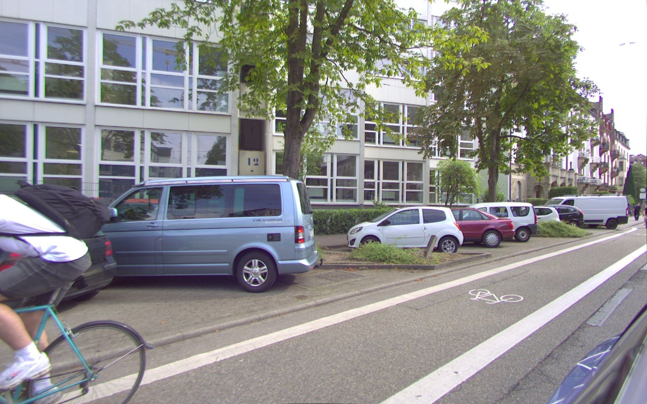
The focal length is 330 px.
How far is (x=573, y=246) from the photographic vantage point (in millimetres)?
12416

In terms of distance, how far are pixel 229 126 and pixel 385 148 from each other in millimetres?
11317

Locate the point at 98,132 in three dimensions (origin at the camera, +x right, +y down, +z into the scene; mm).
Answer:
(-8753, -2498, 13258)

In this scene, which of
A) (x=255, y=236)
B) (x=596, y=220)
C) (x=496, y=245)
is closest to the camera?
(x=255, y=236)

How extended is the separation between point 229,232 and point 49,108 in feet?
39.0

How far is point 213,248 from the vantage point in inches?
225

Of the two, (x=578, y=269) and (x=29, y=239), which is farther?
(x=578, y=269)

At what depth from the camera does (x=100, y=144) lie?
1332 centimetres

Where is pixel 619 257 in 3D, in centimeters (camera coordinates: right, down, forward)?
(866, 165, 966)

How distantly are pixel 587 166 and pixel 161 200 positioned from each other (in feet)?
213

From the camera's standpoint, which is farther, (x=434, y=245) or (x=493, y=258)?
(x=434, y=245)

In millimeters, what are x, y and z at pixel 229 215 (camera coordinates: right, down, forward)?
(-1529, 291, 5719)

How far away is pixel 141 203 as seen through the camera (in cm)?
248

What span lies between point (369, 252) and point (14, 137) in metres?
18.6

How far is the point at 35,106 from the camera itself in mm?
12648

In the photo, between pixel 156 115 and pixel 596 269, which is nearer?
pixel 596 269

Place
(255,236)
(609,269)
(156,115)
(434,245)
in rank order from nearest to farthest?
(255,236) < (609,269) < (434,245) < (156,115)

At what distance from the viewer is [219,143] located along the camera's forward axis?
18.6m

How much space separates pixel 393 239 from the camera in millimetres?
10224

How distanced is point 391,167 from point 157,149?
56.4ft

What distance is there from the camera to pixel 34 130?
501 inches

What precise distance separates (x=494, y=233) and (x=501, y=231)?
37cm

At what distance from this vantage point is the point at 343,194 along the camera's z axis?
910 inches
